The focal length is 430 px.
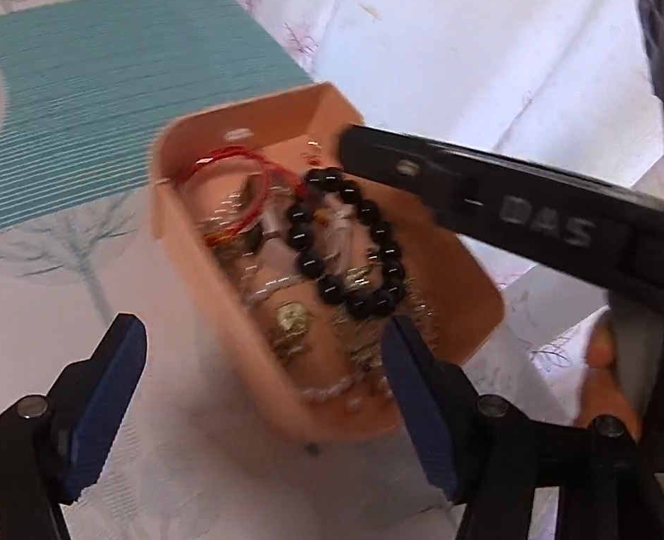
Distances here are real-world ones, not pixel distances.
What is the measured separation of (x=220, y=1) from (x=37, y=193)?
0.882 ft

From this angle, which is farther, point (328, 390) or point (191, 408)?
point (328, 390)

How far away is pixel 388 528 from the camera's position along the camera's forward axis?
190 millimetres

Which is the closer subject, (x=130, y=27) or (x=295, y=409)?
(x=295, y=409)

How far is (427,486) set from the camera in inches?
8.15

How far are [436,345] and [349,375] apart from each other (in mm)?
61

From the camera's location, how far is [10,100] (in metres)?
0.212

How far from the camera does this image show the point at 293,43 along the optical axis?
1.747 ft

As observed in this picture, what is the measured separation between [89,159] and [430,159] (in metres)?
0.200

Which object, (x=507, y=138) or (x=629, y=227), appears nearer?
(x=629, y=227)

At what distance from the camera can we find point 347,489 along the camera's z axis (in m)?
0.193

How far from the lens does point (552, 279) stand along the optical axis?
0.295 m

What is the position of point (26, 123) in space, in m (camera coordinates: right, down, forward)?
(-0.193, -0.088, 0.211)

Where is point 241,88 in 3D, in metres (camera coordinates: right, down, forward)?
(-0.065, -0.133, 0.291)

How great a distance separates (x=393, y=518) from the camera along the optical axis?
0.193 m

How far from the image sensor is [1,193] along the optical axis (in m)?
0.187

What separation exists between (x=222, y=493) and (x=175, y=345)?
0.074m

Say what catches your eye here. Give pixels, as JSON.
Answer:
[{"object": "red cord bangle", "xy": [235, 182]}, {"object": "black round-bead bracelet", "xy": [347, 246]}]
